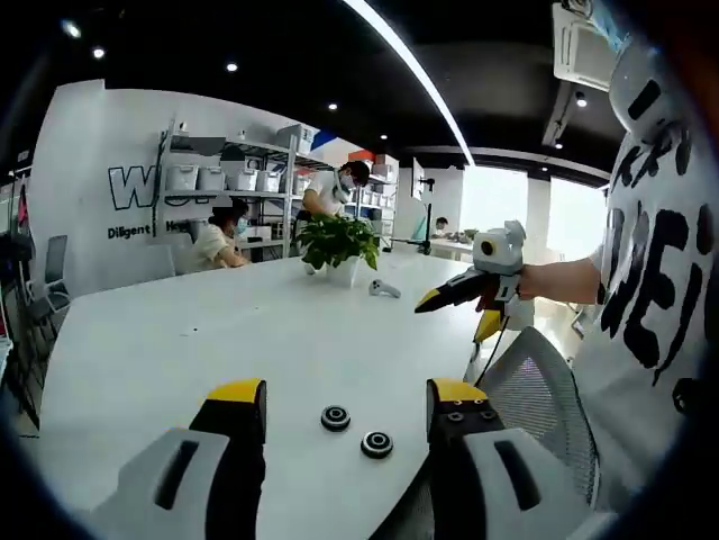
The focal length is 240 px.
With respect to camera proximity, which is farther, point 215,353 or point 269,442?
point 215,353

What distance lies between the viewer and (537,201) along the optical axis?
3.807 meters

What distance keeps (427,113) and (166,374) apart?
4.200m

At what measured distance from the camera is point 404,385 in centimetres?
36.2

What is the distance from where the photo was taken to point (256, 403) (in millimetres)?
82

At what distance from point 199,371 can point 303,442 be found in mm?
245

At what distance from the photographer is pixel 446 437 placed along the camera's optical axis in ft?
0.212

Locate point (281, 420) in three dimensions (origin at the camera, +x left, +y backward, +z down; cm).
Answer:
(10.8, -28.1, 20.5)

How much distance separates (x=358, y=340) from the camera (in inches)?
19.18

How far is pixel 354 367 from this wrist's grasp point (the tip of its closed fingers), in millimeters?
308

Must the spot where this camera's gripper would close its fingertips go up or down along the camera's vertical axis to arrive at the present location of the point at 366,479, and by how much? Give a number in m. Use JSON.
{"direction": "down", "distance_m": 0.178}

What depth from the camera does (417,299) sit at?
0.686 m

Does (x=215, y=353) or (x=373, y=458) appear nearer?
(x=373, y=458)

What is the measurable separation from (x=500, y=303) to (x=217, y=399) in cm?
32.3

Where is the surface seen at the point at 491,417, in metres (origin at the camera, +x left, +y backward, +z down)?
(-0.051, -0.068, 0.054)

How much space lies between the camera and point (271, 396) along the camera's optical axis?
1.055ft

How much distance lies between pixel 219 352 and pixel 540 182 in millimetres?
5702

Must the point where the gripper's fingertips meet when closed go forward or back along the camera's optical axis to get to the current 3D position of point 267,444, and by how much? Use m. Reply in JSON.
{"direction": "forward", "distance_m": 0.120}

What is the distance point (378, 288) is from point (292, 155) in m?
1.239

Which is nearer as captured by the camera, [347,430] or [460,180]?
[347,430]

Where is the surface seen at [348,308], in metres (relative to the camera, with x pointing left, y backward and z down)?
(0.023, -0.625, 0.088)

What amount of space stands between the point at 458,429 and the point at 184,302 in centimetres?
78.1

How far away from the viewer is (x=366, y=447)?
0.787ft

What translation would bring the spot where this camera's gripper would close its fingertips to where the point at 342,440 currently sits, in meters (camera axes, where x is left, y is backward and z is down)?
(0.024, -0.142, 0.157)

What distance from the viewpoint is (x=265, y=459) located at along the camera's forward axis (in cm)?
21.4

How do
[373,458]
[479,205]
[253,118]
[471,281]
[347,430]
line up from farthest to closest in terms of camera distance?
[479,205] > [253,118] > [471,281] > [347,430] > [373,458]

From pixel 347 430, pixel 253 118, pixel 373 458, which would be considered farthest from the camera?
pixel 253 118
